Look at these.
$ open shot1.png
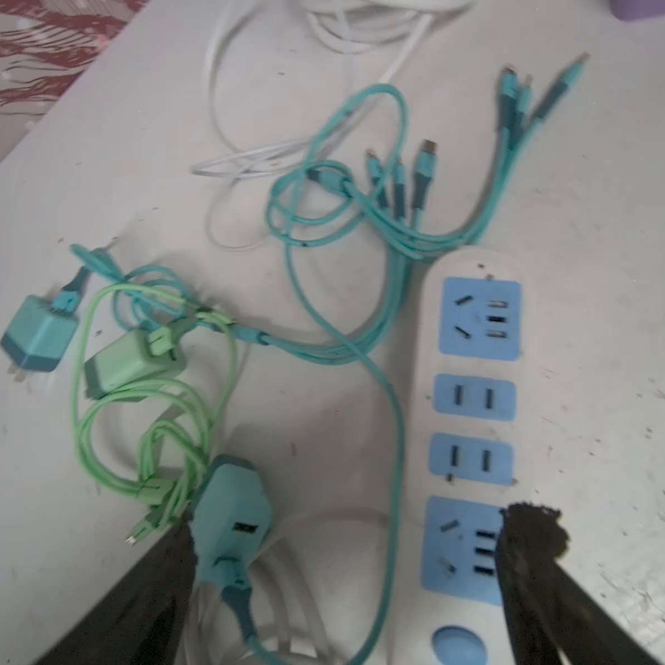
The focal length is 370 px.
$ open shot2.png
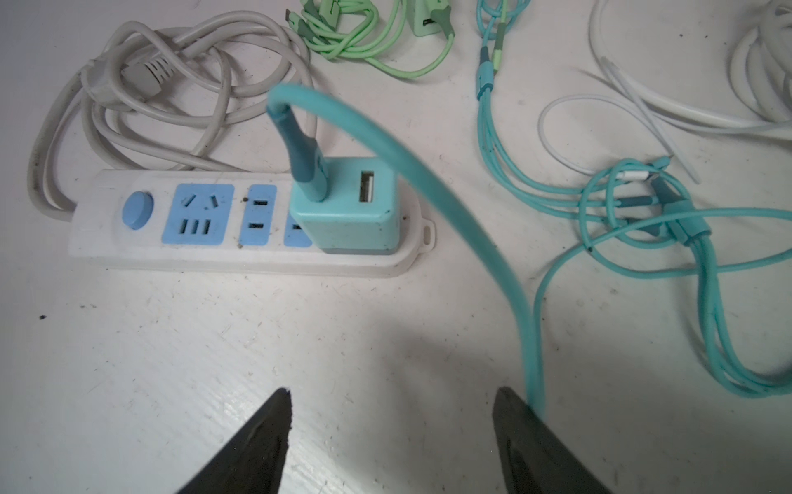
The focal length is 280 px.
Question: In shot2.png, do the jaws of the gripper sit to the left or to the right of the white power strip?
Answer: Right.

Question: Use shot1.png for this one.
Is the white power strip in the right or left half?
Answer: Right.

